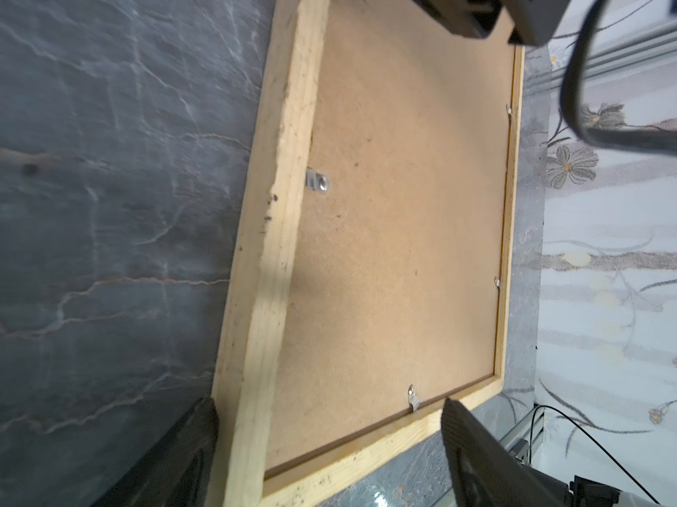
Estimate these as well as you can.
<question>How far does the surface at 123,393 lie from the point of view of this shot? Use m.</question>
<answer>0.086 metres</answer>
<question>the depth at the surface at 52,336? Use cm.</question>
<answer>7.4 centimetres</answer>
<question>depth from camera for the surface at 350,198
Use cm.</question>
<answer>14.3 centimetres</answer>
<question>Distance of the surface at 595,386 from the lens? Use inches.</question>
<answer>23.2 inches</answer>
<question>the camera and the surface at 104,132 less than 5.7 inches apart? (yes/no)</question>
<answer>yes</answer>
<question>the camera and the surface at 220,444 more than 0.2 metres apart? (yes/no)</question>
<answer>no</answer>
